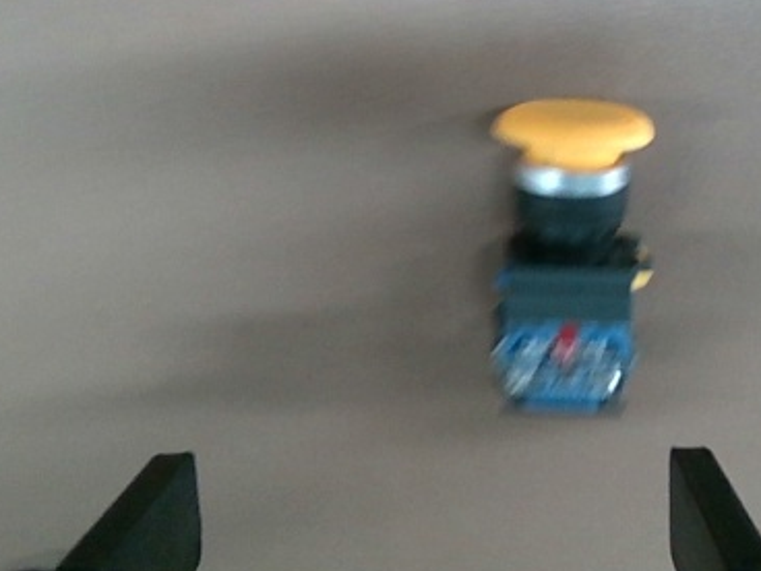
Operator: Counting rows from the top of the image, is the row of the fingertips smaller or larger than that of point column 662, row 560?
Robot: smaller
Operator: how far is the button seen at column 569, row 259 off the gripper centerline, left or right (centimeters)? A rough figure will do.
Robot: right by 3
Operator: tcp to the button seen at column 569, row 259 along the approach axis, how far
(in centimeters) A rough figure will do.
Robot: 5
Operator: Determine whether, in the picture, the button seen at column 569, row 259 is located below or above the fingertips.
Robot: above
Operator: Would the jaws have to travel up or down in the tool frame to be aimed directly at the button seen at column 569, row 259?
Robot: up
